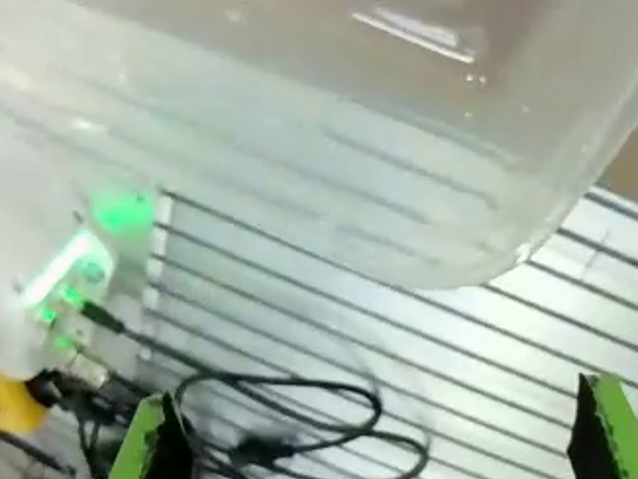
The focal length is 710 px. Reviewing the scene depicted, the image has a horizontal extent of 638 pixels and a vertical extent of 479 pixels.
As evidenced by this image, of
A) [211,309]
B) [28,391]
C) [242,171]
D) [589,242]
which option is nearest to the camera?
[589,242]

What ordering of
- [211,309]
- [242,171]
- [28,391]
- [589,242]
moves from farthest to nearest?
[28,391]
[211,309]
[242,171]
[589,242]

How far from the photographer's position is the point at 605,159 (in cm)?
24.6

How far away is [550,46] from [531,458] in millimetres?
395

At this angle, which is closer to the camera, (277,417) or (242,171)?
(242,171)

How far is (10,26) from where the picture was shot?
0.475 meters

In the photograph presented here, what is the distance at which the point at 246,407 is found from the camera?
592 millimetres

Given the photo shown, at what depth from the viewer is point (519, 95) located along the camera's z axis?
9.62 inches

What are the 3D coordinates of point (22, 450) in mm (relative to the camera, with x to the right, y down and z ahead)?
(-337, 237, 737)

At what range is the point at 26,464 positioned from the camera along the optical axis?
75.1 cm

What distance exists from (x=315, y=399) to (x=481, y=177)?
24.0cm

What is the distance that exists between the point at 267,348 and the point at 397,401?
0.355 feet

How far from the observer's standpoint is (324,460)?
598 mm

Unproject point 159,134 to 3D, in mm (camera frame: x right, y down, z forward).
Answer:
(-109, -72, 477)

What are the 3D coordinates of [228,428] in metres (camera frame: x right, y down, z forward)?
(-0.081, 0.167, 0.613)

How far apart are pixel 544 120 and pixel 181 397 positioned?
45.1 centimetres

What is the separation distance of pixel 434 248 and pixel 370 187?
58mm

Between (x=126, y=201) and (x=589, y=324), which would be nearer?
(x=589, y=324)

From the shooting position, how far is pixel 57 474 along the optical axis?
0.727 meters

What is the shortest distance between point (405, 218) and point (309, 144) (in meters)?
0.078

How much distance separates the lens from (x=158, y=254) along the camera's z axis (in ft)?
1.751

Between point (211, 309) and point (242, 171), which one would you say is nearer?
point (242, 171)

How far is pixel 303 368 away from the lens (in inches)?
21.64
